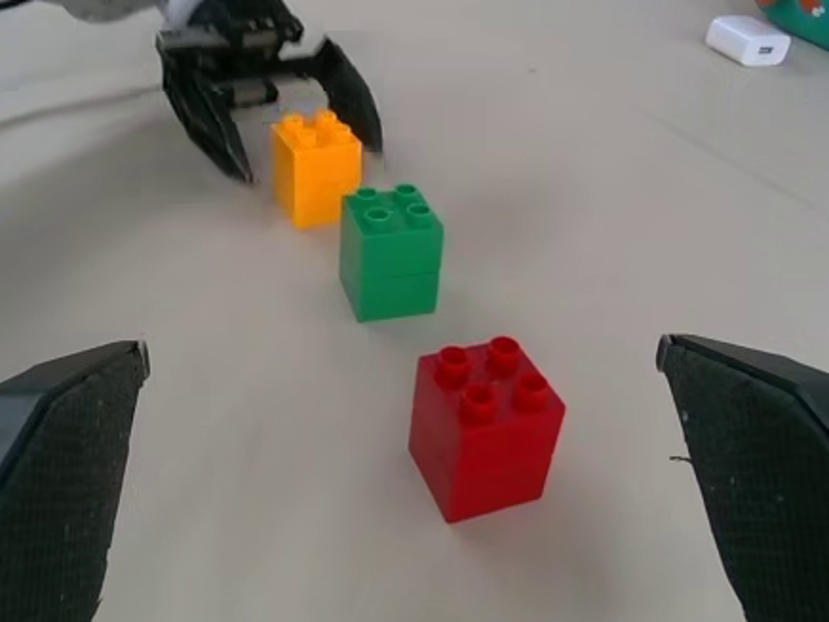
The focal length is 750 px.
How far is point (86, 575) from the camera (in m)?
0.079
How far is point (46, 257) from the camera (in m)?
0.311
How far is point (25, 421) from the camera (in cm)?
7.2
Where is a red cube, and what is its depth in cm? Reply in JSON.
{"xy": [487, 413], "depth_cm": 19.2}
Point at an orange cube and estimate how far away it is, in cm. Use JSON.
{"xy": [318, 153], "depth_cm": 32.1}
